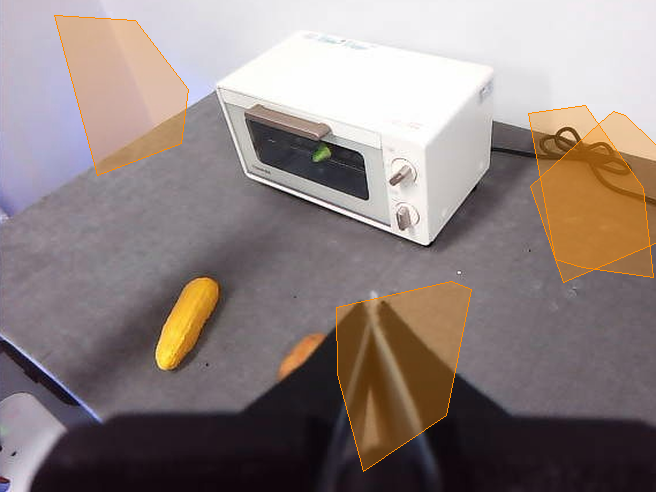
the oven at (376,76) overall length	16.7 inches
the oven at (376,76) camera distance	29.1 inches
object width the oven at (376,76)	10.4 inches
